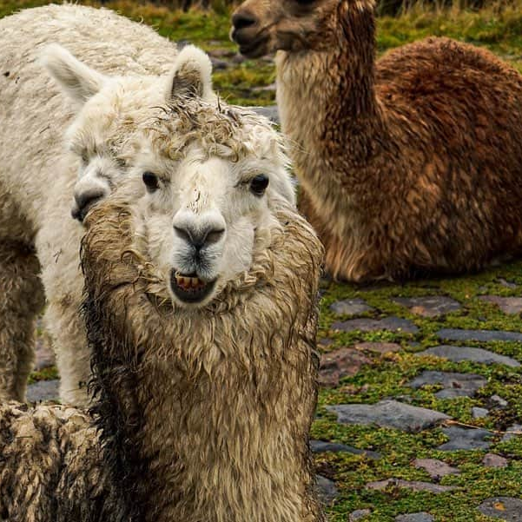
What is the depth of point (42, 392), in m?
5.219
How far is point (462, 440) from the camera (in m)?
4.414
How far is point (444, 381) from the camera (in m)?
4.938
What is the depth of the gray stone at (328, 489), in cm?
409.4
